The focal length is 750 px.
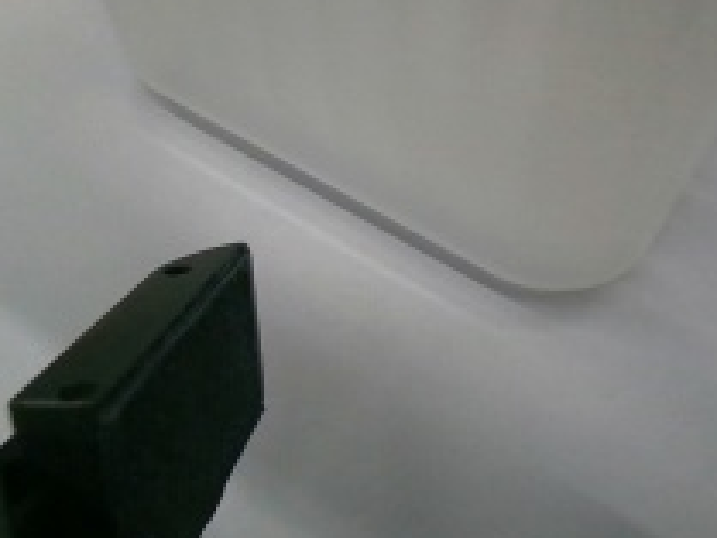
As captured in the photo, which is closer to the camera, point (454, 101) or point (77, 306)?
point (454, 101)

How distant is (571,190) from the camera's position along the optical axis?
0.124m

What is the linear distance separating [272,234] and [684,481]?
0.096 metres

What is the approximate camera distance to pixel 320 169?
0.161 m

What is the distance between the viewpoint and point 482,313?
151 mm

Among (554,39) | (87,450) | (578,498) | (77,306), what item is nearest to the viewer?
(87,450)

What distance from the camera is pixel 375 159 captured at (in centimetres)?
14.6

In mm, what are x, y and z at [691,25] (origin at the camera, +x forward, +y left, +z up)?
(95, -45, 33)

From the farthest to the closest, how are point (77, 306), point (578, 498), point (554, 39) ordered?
point (77, 306)
point (578, 498)
point (554, 39)

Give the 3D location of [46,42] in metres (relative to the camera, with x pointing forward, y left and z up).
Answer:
(0.203, 0.079, 0.059)

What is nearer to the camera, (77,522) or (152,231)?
(77,522)

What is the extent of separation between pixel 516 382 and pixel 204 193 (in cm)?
8.0

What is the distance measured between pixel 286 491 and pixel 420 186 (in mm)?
60

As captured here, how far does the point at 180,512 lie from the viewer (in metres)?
0.075

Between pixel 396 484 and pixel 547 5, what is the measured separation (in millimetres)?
83

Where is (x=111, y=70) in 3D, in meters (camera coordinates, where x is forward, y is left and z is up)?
(0.197, 0.061, 0.050)

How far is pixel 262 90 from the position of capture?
154 millimetres

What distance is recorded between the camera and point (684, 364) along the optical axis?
0.143m

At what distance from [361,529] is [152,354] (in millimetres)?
69

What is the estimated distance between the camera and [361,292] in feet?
0.508

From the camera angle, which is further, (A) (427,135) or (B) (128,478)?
(A) (427,135)

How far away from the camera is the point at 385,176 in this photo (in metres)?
0.147

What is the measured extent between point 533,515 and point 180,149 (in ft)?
0.370
